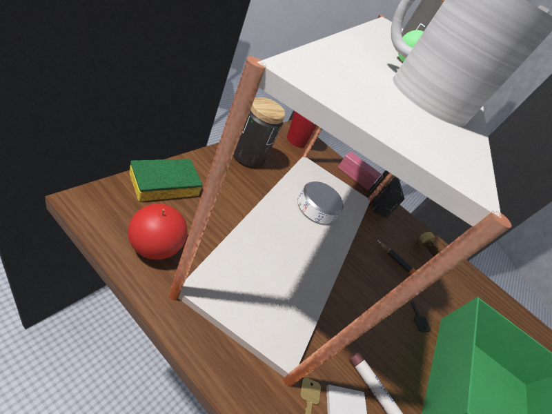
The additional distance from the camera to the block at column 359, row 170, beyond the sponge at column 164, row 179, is 0.255 meters.
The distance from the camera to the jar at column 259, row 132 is 0.604 meters.
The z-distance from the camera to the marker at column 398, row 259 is 0.636 meters.
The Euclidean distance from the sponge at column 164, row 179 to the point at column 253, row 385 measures 0.324 meters.
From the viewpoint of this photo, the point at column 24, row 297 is 1.010 meters away.
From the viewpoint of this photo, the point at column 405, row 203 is 2.696 meters away.
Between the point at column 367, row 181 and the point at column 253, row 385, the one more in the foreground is the point at column 253, row 385.
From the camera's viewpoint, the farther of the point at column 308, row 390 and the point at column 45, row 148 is the point at column 45, row 148.
